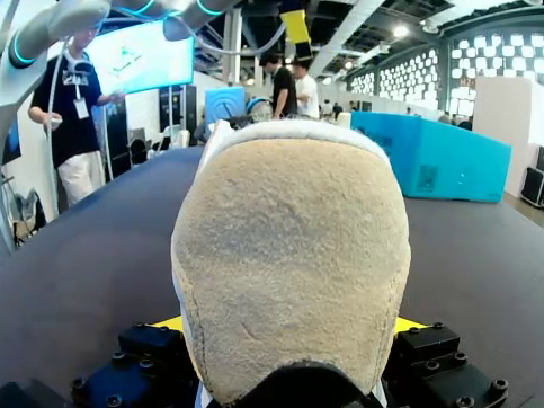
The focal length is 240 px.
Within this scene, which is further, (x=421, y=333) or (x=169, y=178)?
(x=169, y=178)

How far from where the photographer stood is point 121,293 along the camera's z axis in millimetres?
159

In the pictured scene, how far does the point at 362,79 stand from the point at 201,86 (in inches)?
192.24

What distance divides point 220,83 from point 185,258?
20.412 ft

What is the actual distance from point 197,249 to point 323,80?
25.278 feet

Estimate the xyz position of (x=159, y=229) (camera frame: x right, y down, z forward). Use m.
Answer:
(-0.137, 0.028, 0.264)

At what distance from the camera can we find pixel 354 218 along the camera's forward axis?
2.24 inches

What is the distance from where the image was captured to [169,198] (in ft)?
1.190

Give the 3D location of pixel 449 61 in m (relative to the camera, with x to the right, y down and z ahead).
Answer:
(4.597, -4.034, 4.155)

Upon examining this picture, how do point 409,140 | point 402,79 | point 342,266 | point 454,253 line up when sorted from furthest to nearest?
point 402,79, point 409,140, point 454,253, point 342,266

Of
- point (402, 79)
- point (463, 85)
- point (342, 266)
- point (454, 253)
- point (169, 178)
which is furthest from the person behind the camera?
point (402, 79)

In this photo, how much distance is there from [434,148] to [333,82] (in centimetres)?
737.1

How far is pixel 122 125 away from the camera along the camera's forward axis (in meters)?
2.353

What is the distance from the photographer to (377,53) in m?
5.532

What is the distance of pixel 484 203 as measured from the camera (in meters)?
0.353

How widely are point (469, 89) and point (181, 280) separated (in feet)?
23.073

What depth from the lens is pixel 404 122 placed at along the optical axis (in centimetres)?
35.4

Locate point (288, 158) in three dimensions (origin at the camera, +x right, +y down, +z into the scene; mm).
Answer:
(4, -12, 61)

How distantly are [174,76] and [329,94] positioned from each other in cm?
579.7

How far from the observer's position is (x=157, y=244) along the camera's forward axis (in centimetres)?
23.4

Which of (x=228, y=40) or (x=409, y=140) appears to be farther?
(x=228, y=40)

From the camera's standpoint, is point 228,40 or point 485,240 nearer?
point 485,240

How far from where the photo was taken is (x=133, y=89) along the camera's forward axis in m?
1.551
